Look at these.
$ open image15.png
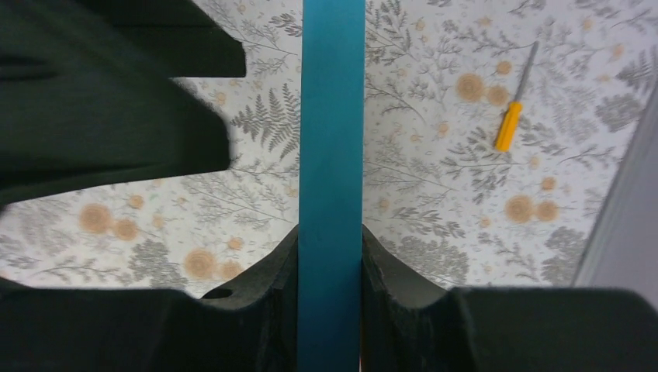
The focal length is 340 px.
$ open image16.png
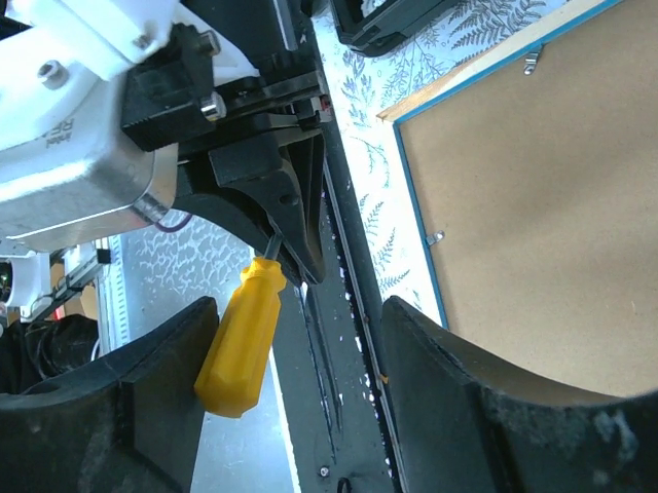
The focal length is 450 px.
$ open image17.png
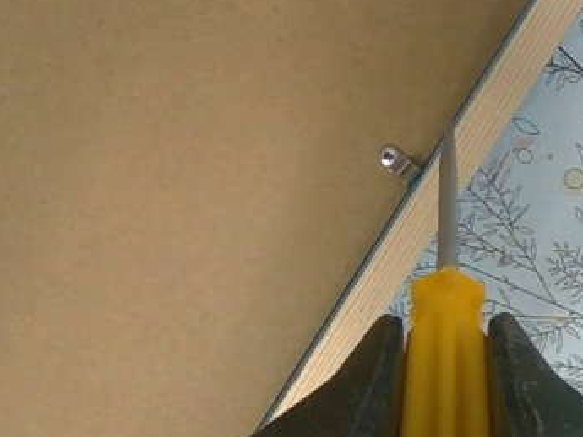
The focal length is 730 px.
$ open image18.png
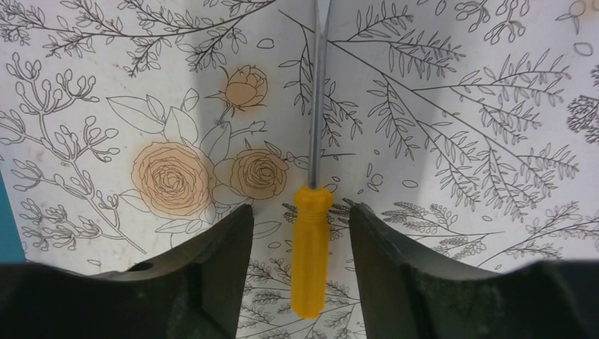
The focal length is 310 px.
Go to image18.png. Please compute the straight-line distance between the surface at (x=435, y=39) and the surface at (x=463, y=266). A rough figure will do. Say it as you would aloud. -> nine centimetres
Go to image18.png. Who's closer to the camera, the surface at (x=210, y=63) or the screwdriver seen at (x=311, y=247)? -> the surface at (x=210, y=63)
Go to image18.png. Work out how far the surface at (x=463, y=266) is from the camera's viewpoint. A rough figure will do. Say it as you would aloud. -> eight centimetres
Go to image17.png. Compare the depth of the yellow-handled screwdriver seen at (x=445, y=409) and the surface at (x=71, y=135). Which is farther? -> the surface at (x=71, y=135)
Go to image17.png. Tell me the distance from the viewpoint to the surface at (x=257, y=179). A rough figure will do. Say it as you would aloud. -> twenty-seven centimetres
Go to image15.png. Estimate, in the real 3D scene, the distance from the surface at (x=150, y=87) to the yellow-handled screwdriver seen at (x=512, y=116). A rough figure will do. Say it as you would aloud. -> forty-eight centimetres
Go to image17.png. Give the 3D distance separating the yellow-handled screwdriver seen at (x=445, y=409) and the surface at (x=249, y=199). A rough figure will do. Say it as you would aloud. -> seventeen centimetres
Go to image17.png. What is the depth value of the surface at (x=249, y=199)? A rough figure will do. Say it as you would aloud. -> twenty-seven centimetres
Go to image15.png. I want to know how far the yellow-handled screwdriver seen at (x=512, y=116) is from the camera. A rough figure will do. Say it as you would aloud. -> forty-four centimetres
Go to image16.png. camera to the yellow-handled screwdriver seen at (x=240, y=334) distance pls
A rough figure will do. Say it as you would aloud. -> twelve centimetres
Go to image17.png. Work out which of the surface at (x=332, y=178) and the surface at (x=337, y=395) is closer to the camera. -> the surface at (x=337, y=395)
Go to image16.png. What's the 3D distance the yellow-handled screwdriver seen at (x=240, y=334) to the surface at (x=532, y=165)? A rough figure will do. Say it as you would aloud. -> twenty-nine centimetres
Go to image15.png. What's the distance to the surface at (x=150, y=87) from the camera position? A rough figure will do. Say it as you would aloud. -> six centimetres
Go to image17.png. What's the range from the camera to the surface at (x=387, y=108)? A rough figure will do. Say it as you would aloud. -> twenty-six centimetres
